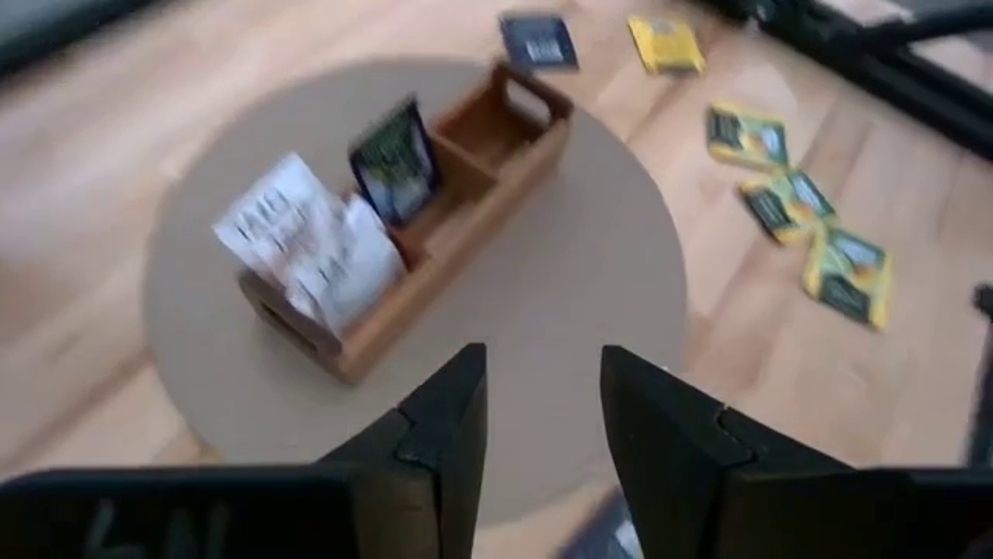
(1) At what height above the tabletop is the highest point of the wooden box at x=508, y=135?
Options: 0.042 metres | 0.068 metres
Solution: 0.068 metres
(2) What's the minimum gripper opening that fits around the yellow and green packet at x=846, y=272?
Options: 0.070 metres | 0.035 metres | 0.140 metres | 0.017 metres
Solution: 0.070 metres
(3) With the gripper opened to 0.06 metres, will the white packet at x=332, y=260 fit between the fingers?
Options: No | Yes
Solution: No
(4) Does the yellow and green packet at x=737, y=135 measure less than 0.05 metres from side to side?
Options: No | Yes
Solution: No
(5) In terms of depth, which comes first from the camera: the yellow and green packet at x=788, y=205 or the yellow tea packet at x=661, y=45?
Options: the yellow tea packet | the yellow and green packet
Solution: the yellow and green packet
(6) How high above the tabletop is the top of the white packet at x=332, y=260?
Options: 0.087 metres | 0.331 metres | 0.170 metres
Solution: 0.087 metres
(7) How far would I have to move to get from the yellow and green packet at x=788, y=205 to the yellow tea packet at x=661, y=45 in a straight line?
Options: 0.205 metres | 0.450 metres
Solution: 0.205 metres
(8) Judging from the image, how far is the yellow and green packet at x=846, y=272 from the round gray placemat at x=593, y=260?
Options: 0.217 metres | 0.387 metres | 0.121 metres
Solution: 0.217 metres
